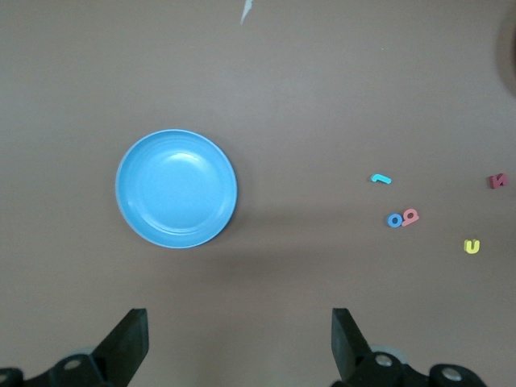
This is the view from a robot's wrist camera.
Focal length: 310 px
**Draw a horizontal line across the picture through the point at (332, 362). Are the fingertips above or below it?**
above

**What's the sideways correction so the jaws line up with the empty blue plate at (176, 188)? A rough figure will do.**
13 cm to the left

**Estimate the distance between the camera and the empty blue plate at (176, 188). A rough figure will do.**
53 cm

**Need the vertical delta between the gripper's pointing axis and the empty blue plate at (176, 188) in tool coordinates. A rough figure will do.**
4 cm up

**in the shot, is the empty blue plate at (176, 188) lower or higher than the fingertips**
higher

